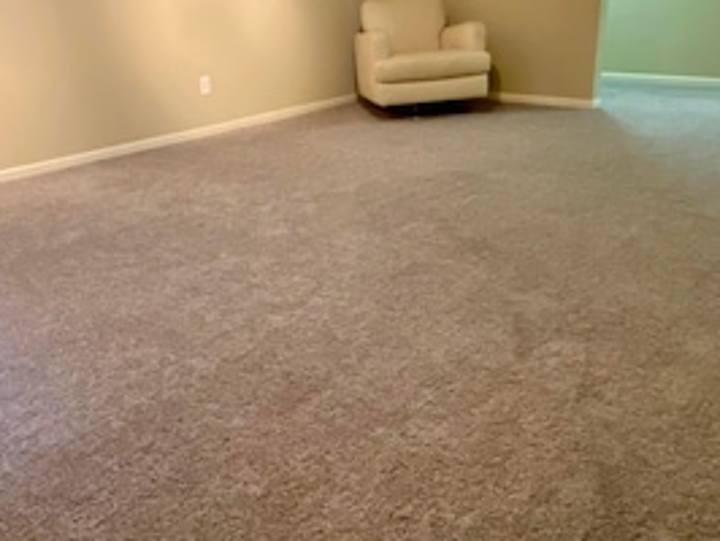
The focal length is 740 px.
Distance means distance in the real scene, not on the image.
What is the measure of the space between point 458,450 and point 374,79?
12.4 feet

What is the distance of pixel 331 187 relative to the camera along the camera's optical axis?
3.56 metres

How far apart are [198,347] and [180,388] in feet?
0.70

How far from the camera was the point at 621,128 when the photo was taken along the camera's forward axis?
4.66 metres

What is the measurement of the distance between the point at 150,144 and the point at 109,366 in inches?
106

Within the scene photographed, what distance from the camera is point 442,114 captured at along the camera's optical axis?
5.25 m

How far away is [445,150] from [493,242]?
4.89ft

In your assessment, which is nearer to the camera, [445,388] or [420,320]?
[445,388]

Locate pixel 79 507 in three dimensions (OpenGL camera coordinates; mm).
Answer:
(-572, -471, -1509)

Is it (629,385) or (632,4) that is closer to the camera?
(629,385)

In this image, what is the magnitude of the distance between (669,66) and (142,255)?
5.06 meters

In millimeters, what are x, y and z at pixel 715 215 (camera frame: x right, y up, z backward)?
(1454, 248, -3145)

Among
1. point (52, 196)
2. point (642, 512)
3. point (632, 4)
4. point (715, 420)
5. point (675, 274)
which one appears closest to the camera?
point (642, 512)

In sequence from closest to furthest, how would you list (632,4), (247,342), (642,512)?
(642,512), (247,342), (632,4)

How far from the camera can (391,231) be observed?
300cm

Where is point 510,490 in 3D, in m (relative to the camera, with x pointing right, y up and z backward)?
(0.30, -0.43, -1.57)

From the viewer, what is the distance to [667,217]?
10.2 feet

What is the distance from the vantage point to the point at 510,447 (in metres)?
1.70

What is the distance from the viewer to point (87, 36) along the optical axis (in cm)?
395

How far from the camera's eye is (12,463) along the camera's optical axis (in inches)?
64.1

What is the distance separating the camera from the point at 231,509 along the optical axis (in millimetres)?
1506

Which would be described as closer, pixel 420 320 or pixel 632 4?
pixel 420 320

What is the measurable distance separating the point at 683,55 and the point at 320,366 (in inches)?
208
